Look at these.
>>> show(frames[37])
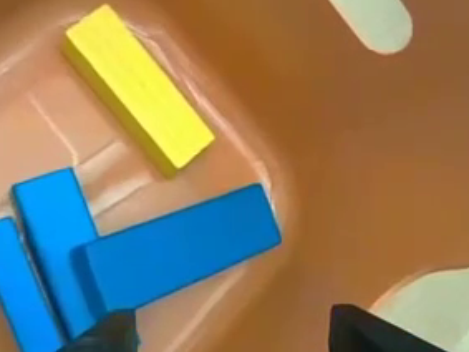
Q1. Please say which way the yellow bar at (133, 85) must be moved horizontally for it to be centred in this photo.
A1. right

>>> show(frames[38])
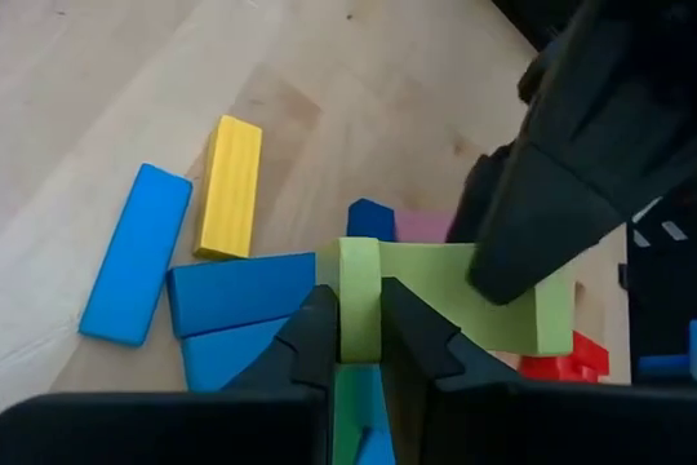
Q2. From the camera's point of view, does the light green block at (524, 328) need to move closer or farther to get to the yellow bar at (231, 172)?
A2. farther

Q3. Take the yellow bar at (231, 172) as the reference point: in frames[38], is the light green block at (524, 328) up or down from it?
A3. down

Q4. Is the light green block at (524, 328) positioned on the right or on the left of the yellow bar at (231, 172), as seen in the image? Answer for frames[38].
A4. right

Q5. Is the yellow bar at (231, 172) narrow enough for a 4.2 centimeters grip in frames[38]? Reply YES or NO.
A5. YES

